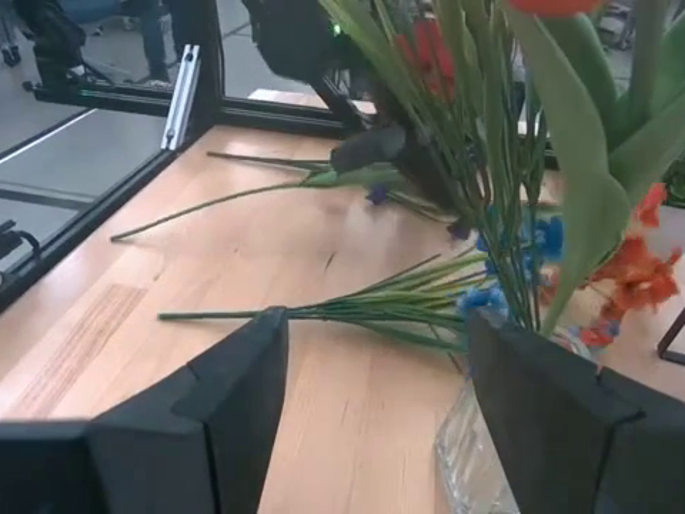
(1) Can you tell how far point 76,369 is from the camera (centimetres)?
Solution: 31.0 cm.
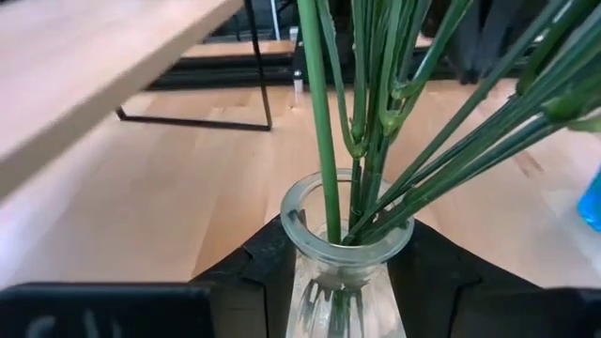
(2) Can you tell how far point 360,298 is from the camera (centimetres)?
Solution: 10.3 cm.
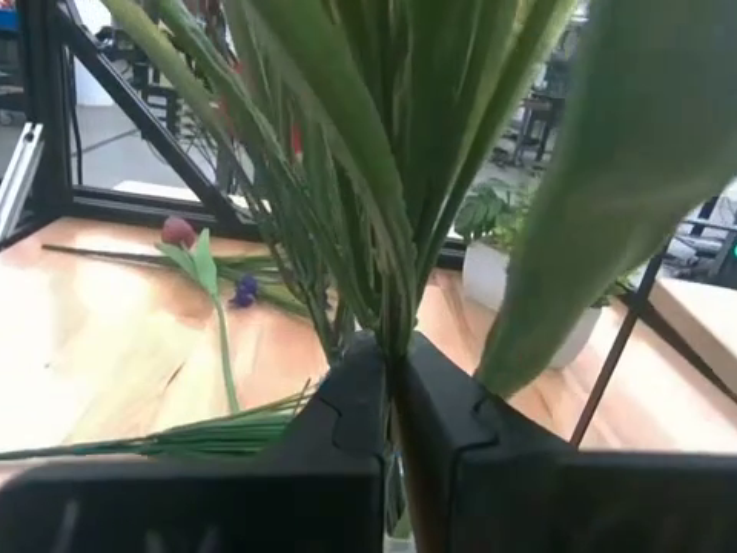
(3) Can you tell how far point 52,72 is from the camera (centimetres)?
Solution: 53.2 cm.
